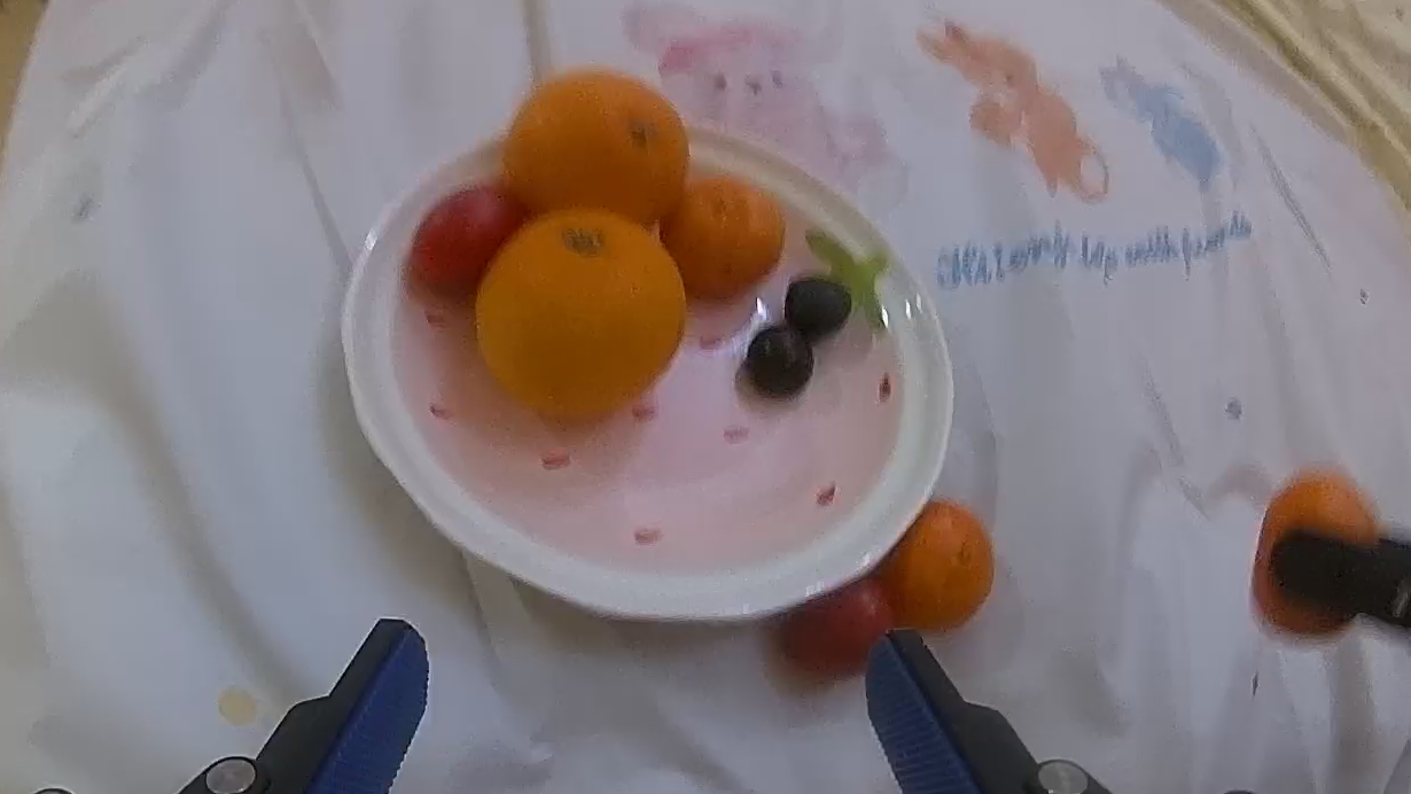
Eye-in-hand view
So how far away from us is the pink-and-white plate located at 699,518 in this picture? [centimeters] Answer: around 21.1 cm
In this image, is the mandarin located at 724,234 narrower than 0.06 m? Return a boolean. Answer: true
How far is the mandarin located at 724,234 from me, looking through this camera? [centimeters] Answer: around 23.1 cm
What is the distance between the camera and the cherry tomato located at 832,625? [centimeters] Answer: around 18.3 cm
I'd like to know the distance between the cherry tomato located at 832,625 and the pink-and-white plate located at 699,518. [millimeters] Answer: around 52 mm
